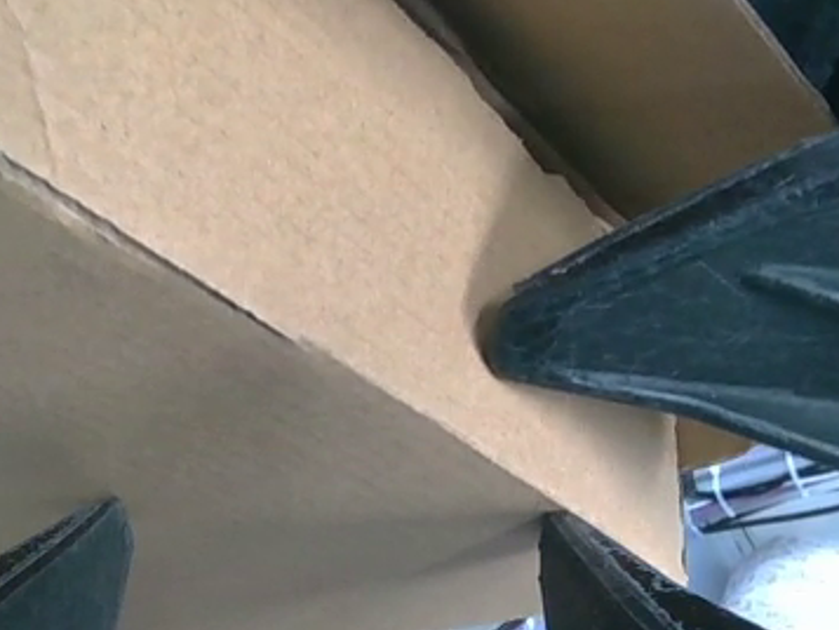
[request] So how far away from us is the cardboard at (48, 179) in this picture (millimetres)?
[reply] 87 mm
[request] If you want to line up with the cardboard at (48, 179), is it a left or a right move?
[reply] Left
